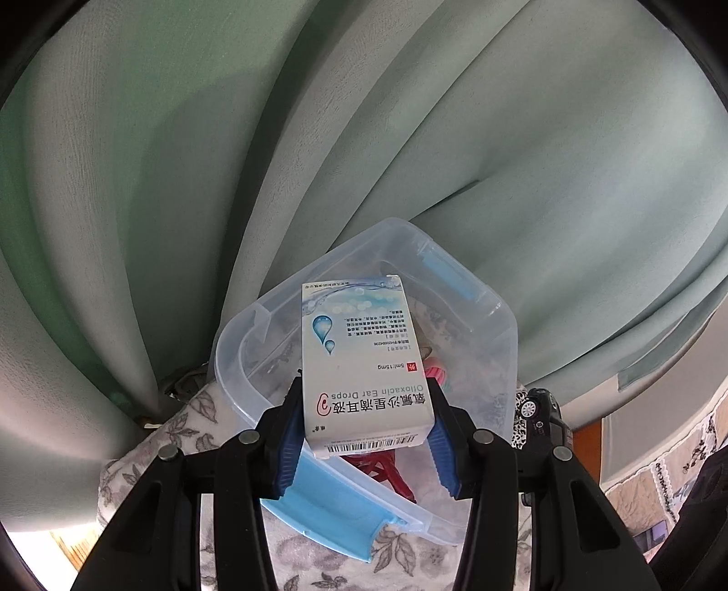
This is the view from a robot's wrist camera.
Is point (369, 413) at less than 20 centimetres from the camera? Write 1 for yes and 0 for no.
1
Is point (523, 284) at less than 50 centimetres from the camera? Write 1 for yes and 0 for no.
1
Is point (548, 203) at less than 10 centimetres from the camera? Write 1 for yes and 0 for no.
0
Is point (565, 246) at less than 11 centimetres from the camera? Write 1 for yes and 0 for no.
0
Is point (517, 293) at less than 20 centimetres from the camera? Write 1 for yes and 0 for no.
0
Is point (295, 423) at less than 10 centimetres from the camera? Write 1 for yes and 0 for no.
1
